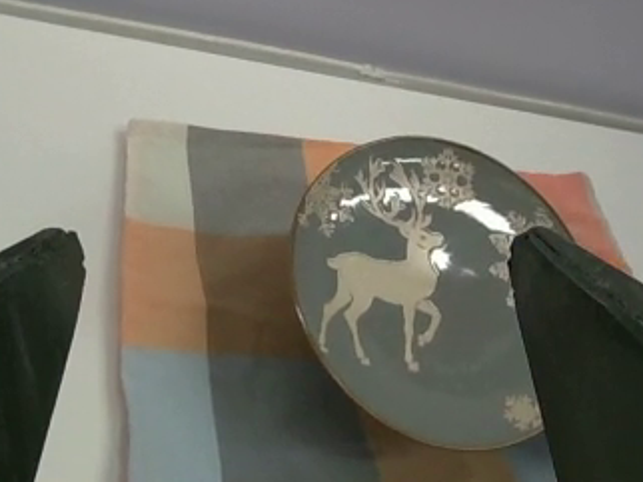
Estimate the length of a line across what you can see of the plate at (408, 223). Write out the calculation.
Actual size ≈ 19.3 cm
Opposite edges: (402, 430), (445, 143)
Size in the image = √((445 - 402)² + (430 - 143)²) = 290 px
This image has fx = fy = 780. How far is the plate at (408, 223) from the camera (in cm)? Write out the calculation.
Distance = focal length · actual size / size in the image = 780 · 19.3 / 290 = 51.9 cm
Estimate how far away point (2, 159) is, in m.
0.561
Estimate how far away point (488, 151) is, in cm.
78.7
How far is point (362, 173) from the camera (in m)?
0.526
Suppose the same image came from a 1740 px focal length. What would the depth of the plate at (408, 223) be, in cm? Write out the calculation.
Distance = focal length · actual size / size in the image = 1740 · 19.3 / 290 = 115.8 cm
